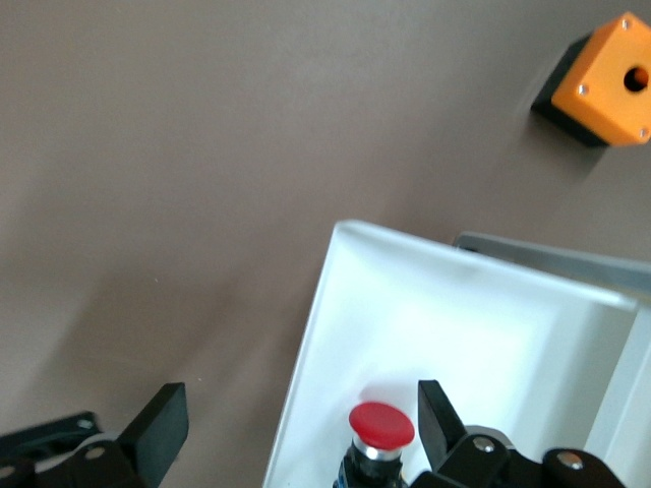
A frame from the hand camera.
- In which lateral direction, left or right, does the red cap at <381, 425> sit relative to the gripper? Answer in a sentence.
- From the hand's current position, the red cap at <381, 425> is to the right.
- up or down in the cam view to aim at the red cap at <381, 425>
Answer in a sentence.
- In the wrist camera image, pointing straight at the red cap at <381, 425> requires the gripper to move down.
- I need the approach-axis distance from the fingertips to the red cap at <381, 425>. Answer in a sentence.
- The red cap at <381, 425> lies ahead of the gripper tips, along the gripper axis, by 5.6 cm.
